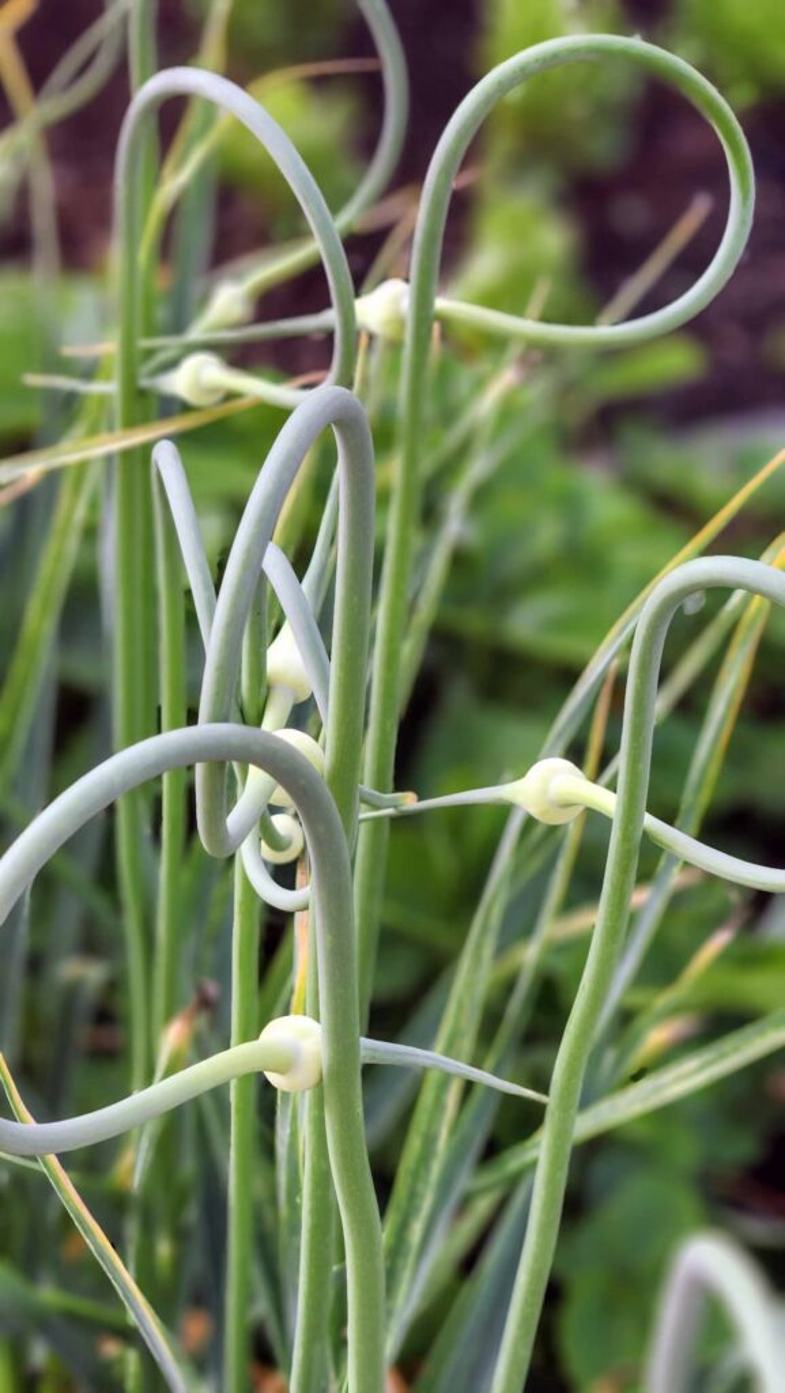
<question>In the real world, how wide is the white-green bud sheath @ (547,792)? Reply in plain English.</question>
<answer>It measures about 1.3cm.</answer>
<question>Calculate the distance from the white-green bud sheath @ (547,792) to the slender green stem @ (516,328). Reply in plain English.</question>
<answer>roughly 12.0cm</answer>
